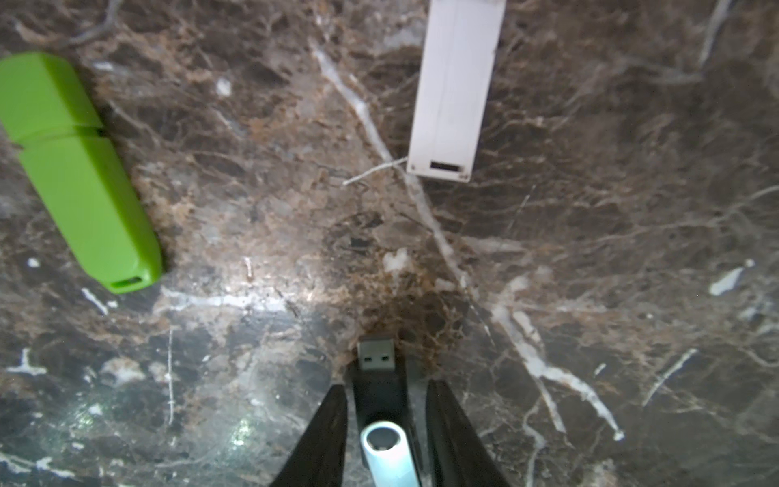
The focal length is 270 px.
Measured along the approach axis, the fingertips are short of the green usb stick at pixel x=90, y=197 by 0.9 cm.
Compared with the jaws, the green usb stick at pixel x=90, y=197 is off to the left.
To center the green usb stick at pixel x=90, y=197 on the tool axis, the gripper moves 8.3 cm to the left and 6.5 cm up.
